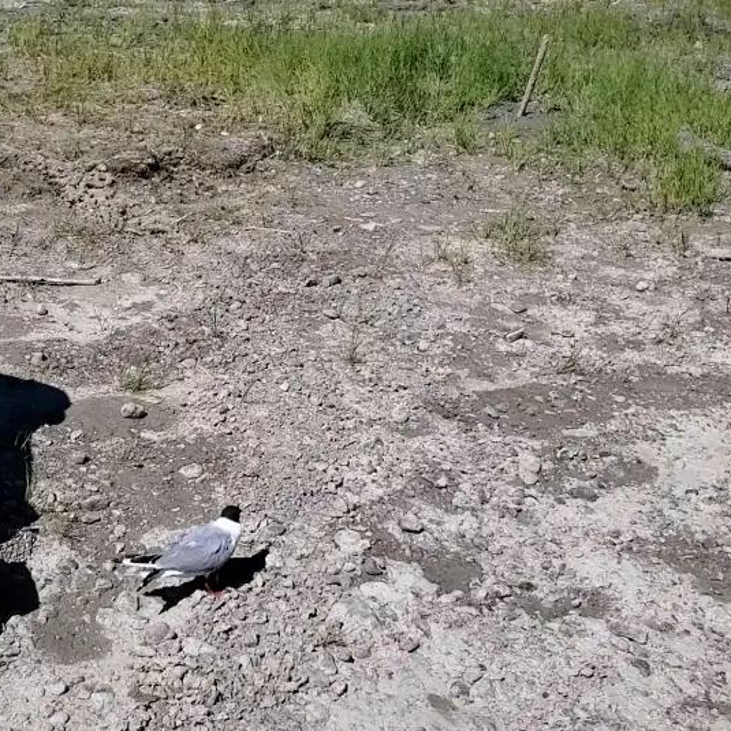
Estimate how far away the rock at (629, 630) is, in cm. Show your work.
Opposite edges: (607, 624), (647, 638)
True size ≈ 9.6 cm
Apparent size = sqrt((647 - 607)^2 + (638 - 624)^2) = 42 px
Focal length ≈ 1210 px
Depth = focal length * true size / apparent size = 1210 * 9.6 / 42 = 276.6 cm
